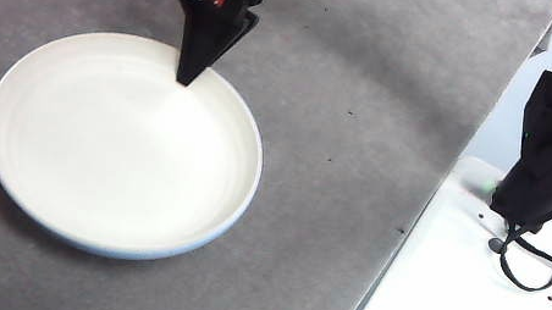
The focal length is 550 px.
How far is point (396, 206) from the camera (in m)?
0.57
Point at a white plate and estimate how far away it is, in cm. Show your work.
Location: (132, 162)
Opposite edges: (3, 78), (241, 212)
Span in pixels = √((241 - 3)² + (212 - 78)²) = 273 px
True span ≈ 22.8 cm
Distance = focal length · true span / span in pixels = 550 · 22.8 / 273 = 45.9 cm
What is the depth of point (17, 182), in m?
0.44
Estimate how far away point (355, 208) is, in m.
0.55
